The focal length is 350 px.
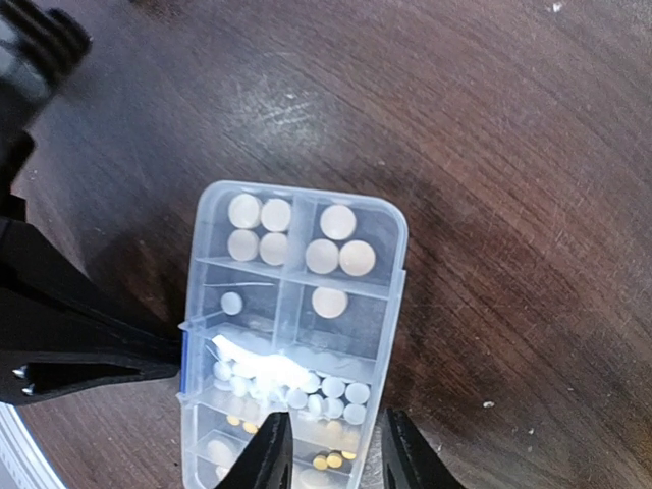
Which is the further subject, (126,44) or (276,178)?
(126,44)

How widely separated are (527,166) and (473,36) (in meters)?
0.052

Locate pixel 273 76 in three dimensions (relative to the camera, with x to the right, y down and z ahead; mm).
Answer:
(-22, -64, 122)

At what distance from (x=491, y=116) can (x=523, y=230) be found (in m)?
0.039

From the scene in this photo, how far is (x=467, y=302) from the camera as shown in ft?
0.341

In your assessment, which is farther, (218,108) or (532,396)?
(218,108)

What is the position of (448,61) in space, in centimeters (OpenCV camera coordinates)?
(4.2, -6.4, 10.6)

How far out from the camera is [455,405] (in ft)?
0.340

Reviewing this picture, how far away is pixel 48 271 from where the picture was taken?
0.286 ft

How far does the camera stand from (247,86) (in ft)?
0.411

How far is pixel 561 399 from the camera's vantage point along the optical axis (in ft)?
0.307

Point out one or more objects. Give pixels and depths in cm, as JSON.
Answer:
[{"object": "pill box", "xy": [295, 273], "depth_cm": 11.2}]

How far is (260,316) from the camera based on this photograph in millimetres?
118

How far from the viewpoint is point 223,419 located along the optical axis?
11.9cm

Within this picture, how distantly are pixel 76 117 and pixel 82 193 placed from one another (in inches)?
1.94

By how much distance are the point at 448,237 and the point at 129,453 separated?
0.192 metres

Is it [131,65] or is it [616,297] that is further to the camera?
[131,65]

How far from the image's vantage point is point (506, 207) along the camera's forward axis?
10.1 centimetres
